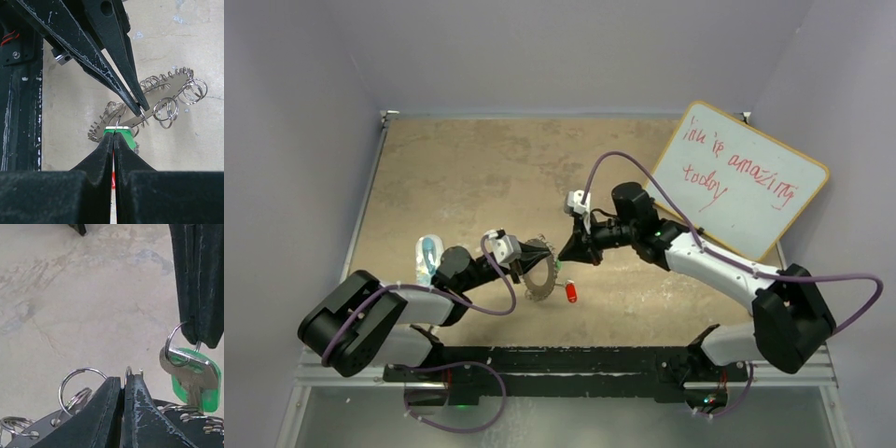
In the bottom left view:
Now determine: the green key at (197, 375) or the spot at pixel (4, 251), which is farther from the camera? The spot at pixel (4, 251)
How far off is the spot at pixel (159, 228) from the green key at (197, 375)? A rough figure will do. 35 cm
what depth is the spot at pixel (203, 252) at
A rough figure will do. 13 cm
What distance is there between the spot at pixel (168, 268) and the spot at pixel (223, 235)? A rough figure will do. 28 cm
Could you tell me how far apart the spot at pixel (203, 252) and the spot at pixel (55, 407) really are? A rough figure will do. 21 cm
